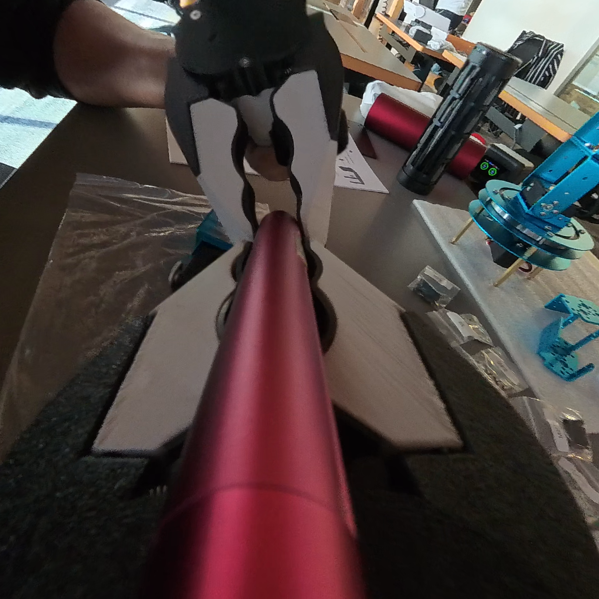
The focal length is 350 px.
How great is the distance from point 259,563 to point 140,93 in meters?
0.401

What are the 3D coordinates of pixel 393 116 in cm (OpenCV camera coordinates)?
(15.6, -31.5, 58.8)

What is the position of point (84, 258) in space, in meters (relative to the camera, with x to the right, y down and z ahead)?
(-0.155, -0.031, 0.241)

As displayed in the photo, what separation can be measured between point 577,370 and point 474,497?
348mm

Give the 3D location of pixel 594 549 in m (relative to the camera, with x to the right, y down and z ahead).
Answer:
(0.042, 0.035, 0.055)

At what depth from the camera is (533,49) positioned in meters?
2.804

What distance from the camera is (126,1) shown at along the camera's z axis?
3.153 meters

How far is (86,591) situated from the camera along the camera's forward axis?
44 millimetres

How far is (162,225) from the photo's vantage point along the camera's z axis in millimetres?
287

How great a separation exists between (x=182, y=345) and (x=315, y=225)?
0.100 m

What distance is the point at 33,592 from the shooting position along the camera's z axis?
1.72 inches

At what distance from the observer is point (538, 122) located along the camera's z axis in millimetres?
1399

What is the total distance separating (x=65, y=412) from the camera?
6.8cm

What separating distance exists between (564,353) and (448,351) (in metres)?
0.346

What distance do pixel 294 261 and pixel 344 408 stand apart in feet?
0.166

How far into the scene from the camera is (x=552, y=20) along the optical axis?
452.0cm

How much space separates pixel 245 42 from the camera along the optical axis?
0.172 m

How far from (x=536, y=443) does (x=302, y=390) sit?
43mm
